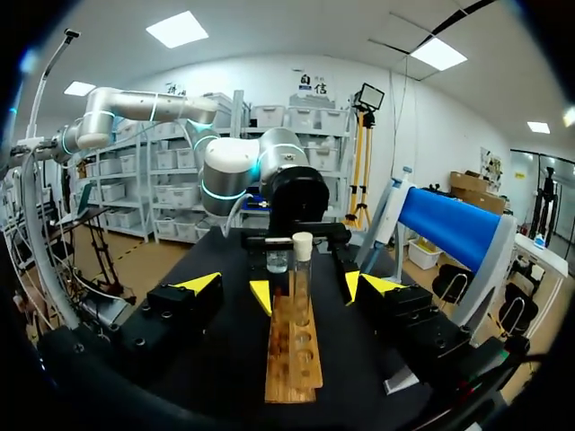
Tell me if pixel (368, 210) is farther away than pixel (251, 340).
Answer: yep
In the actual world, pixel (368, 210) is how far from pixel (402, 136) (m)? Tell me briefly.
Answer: Roughly 1.22 m.
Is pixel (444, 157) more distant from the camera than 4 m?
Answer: nope
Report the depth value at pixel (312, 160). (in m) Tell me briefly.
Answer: Maybe 1.79 m.
